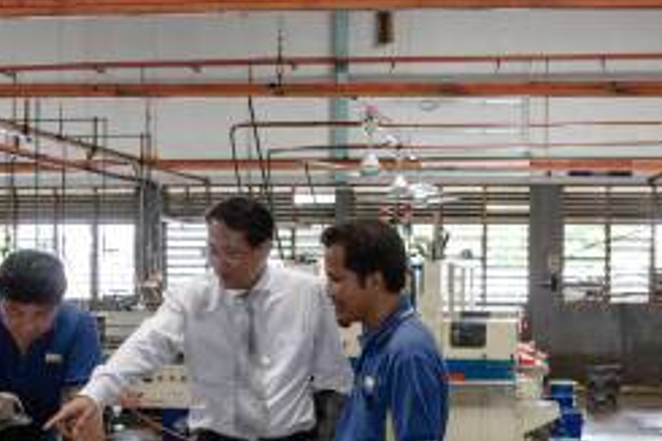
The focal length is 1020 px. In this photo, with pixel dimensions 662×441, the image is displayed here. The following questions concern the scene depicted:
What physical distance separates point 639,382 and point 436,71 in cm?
472

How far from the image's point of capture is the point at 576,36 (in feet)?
39.7

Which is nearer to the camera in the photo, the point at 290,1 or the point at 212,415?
the point at 212,415

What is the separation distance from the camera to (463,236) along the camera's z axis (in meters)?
13.1

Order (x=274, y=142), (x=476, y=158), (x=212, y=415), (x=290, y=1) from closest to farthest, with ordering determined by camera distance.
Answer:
1. (x=212, y=415)
2. (x=290, y=1)
3. (x=476, y=158)
4. (x=274, y=142)

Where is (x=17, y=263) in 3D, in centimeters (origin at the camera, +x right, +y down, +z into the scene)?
(-78, 11, 260)

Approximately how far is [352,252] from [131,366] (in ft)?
2.37

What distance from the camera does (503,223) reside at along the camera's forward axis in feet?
42.9

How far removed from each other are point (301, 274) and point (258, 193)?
31.2 ft

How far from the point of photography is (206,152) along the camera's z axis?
12739 mm

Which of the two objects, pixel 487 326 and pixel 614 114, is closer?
pixel 487 326

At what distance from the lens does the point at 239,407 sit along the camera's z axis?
270 centimetres

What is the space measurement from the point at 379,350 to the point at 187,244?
11271mm

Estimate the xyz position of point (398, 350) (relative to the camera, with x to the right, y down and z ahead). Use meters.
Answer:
(0.15, 0.28, 2.19)

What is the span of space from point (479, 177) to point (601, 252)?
6.25 feet

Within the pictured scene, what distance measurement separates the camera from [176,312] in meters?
2.83

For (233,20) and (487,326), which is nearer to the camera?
(487,326)

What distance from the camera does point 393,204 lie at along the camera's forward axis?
400 inches

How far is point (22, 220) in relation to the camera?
44.4 ft

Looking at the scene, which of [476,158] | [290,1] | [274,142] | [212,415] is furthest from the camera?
[274,142]

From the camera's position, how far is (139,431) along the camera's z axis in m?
9.15

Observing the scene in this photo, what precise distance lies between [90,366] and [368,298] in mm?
942

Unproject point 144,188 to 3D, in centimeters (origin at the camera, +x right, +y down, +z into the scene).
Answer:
(-188, -30, 1053)
